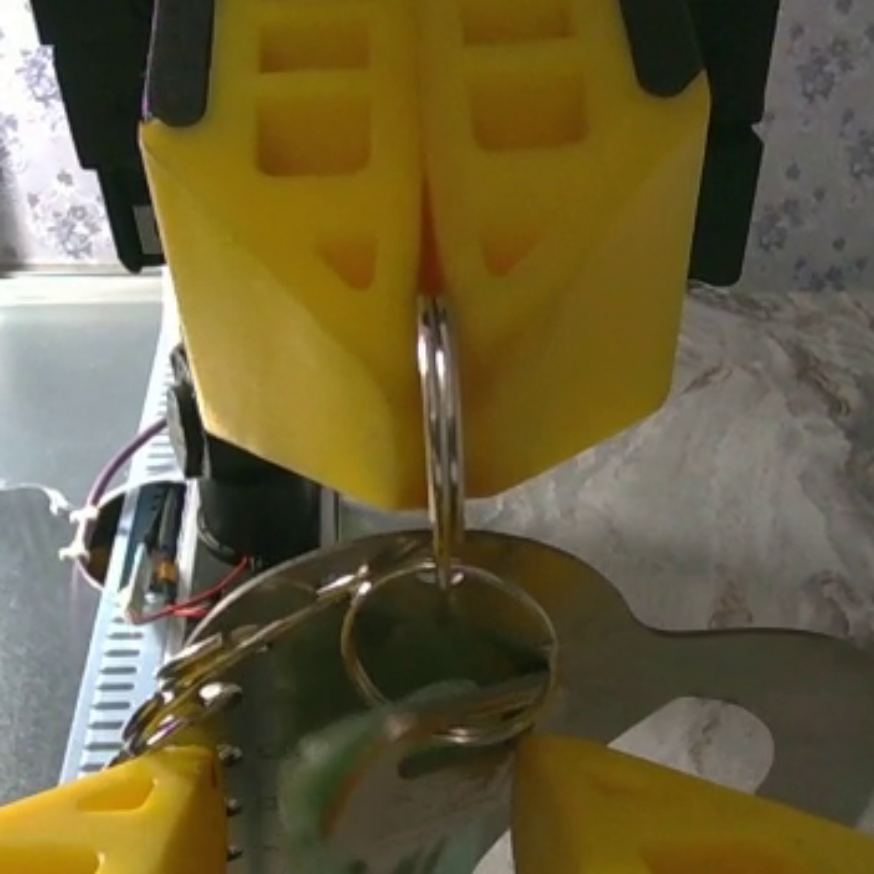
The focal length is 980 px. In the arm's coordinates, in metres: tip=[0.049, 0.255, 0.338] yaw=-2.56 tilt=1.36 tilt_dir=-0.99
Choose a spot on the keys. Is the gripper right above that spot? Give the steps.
Keys: pixel (394, 780)
Where the gripper would land: (370, 787)
Gap right in the picture: about 0.003 m
Gap up in the picture: about -0.002 m
Picture right, in the arm's axes = (cos(yaw), sin(yaw)) = (cos(-2.56), sin(-2.56)) = (-0.836, -0.549)
Picture up, in the arm's axes = (-sin(yaw), cos(yaw)) = (0.549, -0.836)
Move = gap right * picture right + gap up * picture up = 0.003 * (-0.836, -0.549) + (-0.002) * (0.549, -0.836) = (-0.004, 0.000) m
New position = tip + move = (0.049, 0.255) + (-0.004, 0.000) = (0.045, 0.255) m
Length of the move = sqrt((-0.004)^2 + 0.000^2) = 0.004 m
Lined up (within 0.02 m)? 0.004 < 0.02, so yes
